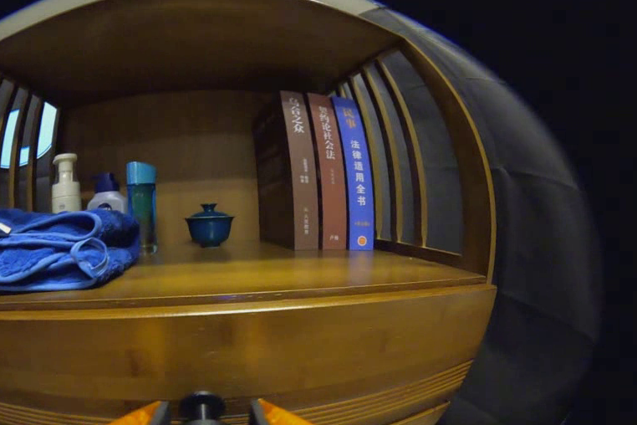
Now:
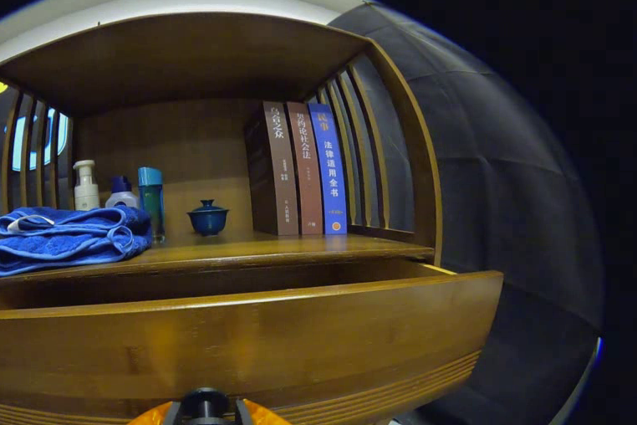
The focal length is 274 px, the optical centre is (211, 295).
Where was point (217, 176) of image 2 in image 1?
[221, 177]
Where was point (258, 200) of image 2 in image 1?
[267, 206]
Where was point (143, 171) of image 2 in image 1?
[133, 166]
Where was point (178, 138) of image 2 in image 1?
[177, 132]
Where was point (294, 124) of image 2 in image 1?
[316, 118]
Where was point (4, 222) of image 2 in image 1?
out of view
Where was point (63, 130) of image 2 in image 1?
[49, 121]
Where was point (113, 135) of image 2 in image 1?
[103, 127]
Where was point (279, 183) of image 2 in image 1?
[298, 186]
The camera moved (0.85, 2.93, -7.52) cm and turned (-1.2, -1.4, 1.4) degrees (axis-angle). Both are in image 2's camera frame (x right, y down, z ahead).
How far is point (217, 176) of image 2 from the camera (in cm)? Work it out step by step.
Match in image 1: (221, 177)
Lens distortion: too large to triangulate
Depth by eye ~ 50.9 cm
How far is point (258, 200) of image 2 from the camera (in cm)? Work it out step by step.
Match in image 1: (267, 206)
Lens distortion: too large to triangulate
Depth by eye ~ 47.0 cm
